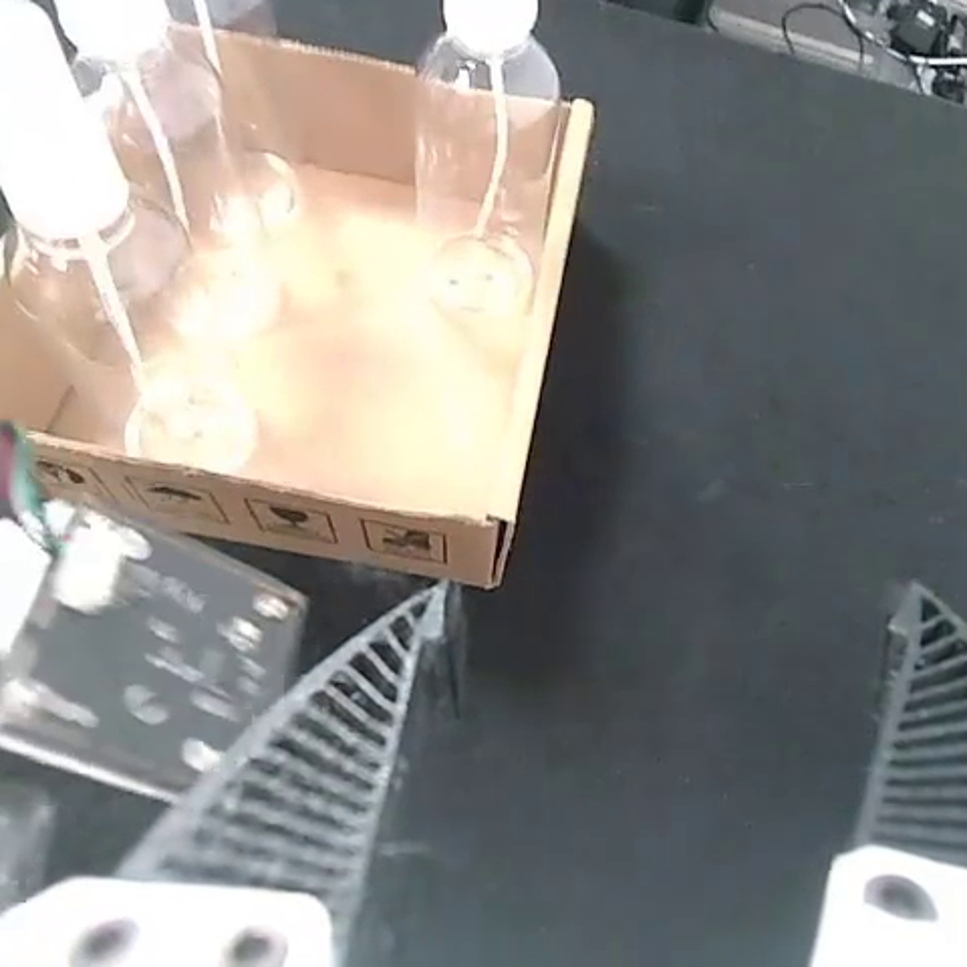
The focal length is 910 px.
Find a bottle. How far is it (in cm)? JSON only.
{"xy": [486, 79], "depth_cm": 26.0}
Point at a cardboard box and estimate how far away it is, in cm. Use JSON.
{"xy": [397, 411], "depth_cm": 30.3}
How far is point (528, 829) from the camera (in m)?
0.251
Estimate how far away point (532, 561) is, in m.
0.285
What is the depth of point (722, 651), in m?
0.278
